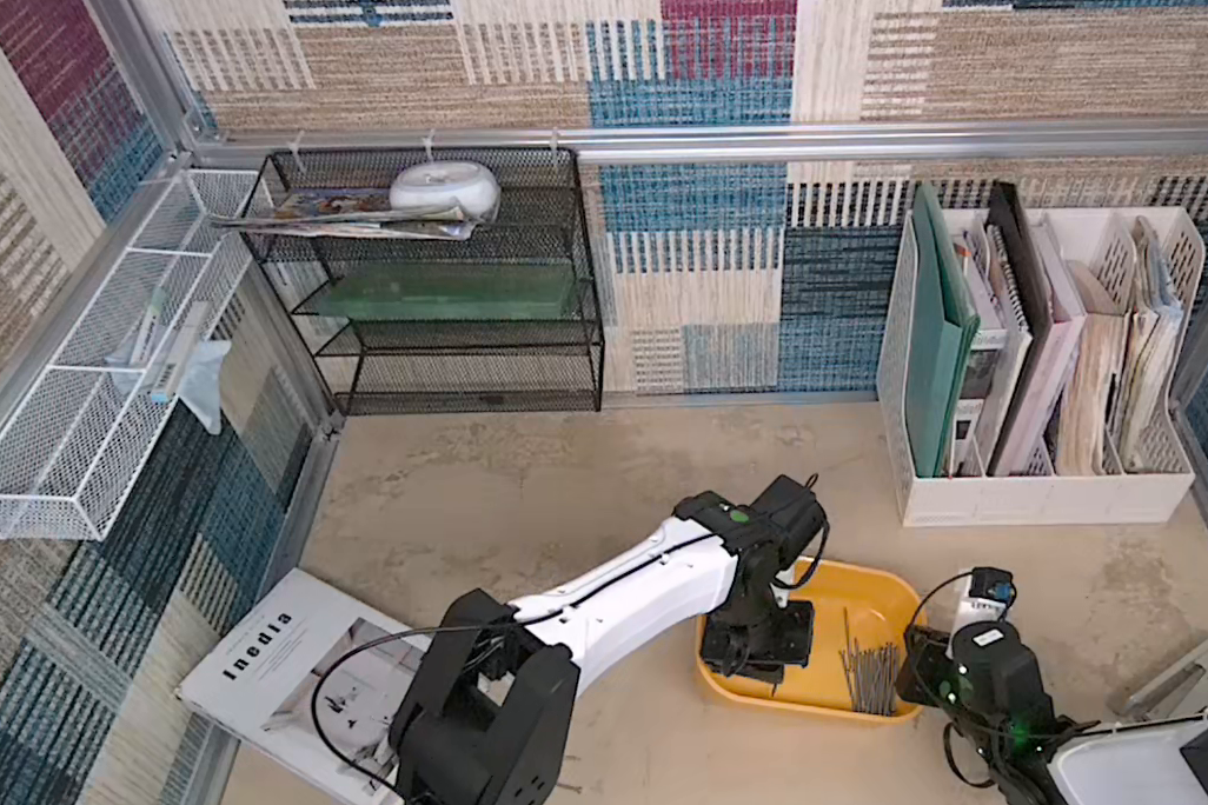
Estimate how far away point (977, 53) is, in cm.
90.6
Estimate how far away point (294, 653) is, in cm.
94.7
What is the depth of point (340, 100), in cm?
92.3
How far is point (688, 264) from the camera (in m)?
1.107
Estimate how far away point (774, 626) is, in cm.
80.0
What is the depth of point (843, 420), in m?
1.213
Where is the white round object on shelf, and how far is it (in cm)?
(445, 185), 91.0 cm
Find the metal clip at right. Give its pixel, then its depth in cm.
(1205, 672), 94.1 cm
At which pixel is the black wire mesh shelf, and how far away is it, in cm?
(427, 280), 109.6 cm
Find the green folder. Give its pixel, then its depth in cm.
(946, 318), 86.8 cm
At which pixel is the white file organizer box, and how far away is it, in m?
(1035, 364), 0.902 m
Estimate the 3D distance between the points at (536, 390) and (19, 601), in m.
0.643
